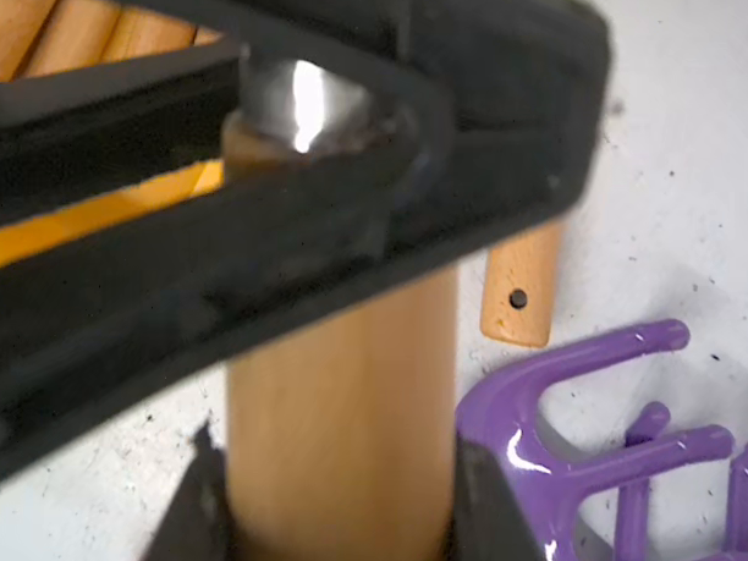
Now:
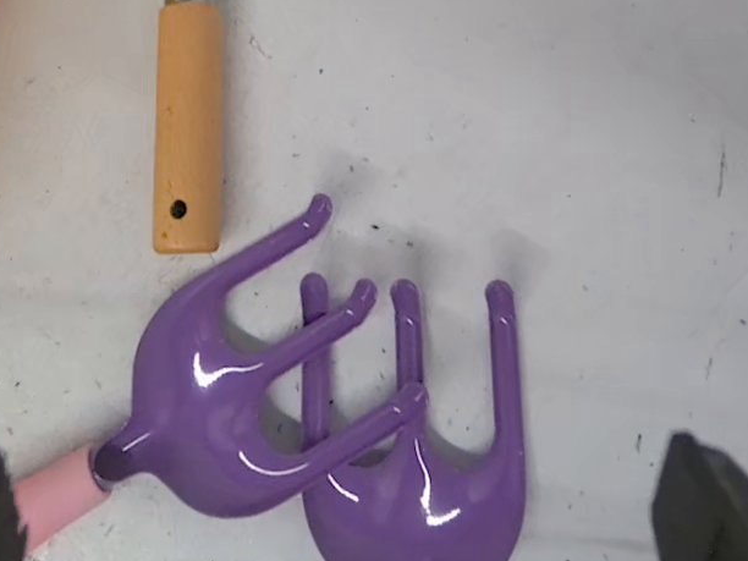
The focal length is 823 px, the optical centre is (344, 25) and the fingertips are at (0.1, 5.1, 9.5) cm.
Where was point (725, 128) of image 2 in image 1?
out of view
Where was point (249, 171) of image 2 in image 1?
[579, 264]
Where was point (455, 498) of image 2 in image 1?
out of view
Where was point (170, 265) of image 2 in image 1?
[494, 350]
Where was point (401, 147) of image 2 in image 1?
out of view
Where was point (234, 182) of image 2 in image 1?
[563, 274]
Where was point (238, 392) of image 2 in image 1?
[548, 495]
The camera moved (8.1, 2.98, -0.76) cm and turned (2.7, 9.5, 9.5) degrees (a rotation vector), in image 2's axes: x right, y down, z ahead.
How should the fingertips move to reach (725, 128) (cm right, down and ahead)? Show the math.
Match in image 1: out of view, so can't triangulate
Estimated depth ~ 28.2 cm
Right of the camera ~ 13.1 cm
Down from the camera ~ 3.3 cm
From the fingertips = (right, down, depth) - fingertips = (13.1, 3.3, 28.2) - (0.1, 5.1, 9.5) = (13.0, -1.8, 18.7) cm
If I closed now, would that point be between the fingertips? no
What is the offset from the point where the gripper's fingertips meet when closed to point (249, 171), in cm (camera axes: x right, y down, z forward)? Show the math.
Match in image 1: (579, 264)
Lens distortion: small
Without the rotation = (579, 264) rotated by (-2.7, -9.5, -9.5) degrees = (478, 267)
Disparity in x = 478 - 249 = 229 px
Pixels from centre = 478 - 344 = 134 px
Depth = (focal length * move right - pixels from centre * move ahead) / disparity = (823 * 8.1 - 134 * (-0.76)) / 229 = (6666.3 - (-101.84)) / 229 = 6768.14 / 229 = 29.6 cm
Right of the camera ~ -3.4 cm
Down from the camera ~ 4.9 cm
From the fingertips = (right, down, depth) - fingertips = (-3.4, 4.9, 29.6) - (0.1, 5.1, 9.5) = (-3.5, -0.2, 20.1) cm
If I closed now, would that point be between the fingertips? no
